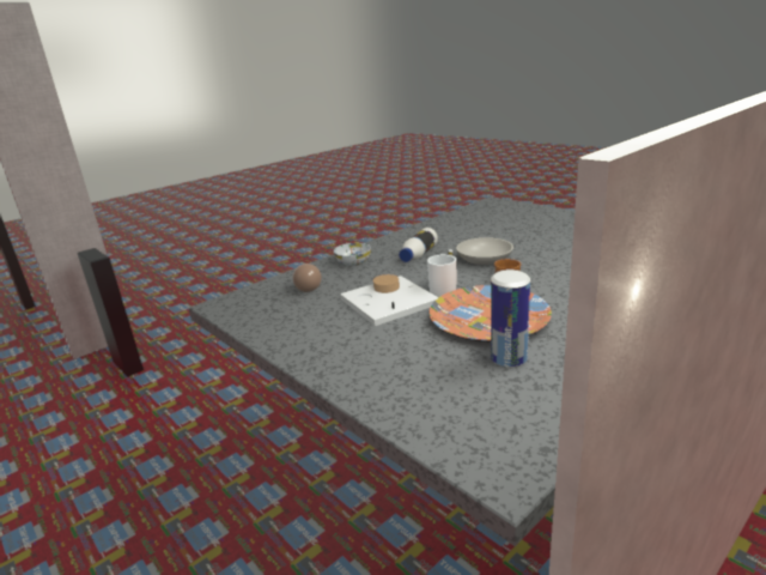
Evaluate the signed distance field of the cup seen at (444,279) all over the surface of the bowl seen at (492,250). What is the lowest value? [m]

0.099

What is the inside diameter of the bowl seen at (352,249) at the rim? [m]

0.079

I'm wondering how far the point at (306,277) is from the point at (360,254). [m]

0.160

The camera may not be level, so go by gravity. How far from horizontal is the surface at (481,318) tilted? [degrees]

0

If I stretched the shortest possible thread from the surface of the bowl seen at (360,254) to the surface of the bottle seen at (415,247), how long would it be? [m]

0.066

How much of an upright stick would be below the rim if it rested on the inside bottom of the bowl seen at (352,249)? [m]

0.026

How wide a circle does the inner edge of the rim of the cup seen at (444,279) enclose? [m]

0.048

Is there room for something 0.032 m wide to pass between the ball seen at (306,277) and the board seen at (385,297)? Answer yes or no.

Yes

